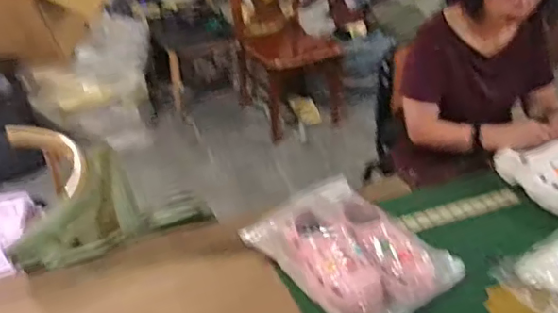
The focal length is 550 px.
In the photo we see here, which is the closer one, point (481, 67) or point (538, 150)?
point (538, 150)

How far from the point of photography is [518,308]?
3.589ft

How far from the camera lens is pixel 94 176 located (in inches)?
54.36

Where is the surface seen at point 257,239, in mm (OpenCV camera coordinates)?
(-46, 174, 1150)

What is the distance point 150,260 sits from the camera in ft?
4.128

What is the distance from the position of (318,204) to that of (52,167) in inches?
32.27

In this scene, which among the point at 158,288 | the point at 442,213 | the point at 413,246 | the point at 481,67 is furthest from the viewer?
the point at 481,67

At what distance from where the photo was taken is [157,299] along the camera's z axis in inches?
48.47

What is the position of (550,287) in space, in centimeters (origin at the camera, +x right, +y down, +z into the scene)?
(55.1, 26.6, 114.0)

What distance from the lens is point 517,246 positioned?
1187 millimetres

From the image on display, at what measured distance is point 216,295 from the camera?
1255 mm

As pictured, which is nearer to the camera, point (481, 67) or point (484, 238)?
point (484, 238)

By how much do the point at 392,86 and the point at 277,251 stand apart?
1.079 m

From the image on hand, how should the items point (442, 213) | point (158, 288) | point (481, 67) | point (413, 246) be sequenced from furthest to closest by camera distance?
1. point (481, 67)
2. point (442, 213)
3. point (158, 288)
4. point (413, 246)

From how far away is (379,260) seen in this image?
105.7 centimetres

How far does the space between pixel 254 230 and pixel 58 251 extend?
43.0 cm

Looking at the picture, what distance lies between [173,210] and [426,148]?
0.832m

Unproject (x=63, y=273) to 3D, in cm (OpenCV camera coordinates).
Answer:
(-46.7, 25.5, 118.4)

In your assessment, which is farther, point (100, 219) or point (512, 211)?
point (100, 219)

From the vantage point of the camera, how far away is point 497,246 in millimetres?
1187

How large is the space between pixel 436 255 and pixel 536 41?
810 millimetres

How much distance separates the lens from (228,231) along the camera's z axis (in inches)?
51.32

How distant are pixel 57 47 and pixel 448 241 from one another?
2.241 meters
